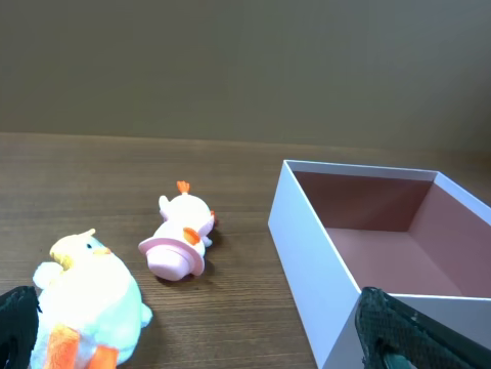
### Where is the plush at pixel [94, 316] relative to my fingertips, in my own frame? Measure in meters. Answer in JSON. Count right and up and forward as positive.
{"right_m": -0.066, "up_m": -0.094, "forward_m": 0.081}

